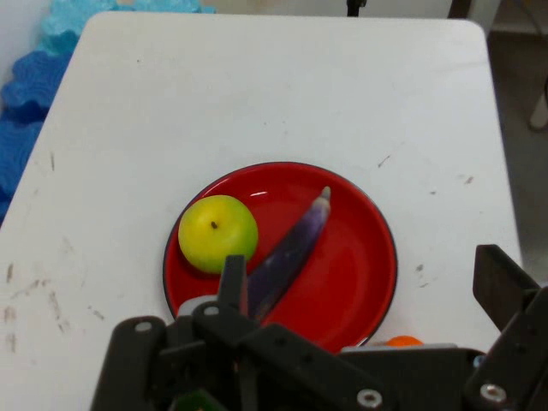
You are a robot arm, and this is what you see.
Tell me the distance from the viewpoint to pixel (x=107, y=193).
64.2 centimeters
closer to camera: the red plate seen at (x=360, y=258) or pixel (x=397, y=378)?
pixel (x=397, y=378)
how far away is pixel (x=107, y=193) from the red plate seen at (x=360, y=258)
31.8 centimeters
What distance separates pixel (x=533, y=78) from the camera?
146.8 centimeters
